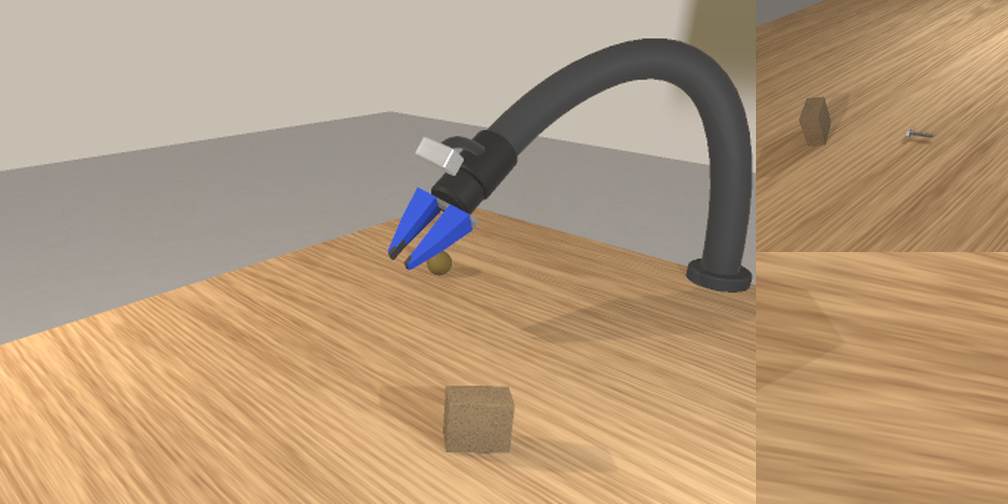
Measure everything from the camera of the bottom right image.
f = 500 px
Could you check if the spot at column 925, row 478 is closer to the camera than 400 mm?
yes
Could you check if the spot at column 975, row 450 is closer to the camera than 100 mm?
no
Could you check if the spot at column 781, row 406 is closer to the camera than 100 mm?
no
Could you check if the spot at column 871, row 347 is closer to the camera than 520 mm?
yes
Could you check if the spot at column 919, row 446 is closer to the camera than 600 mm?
yes
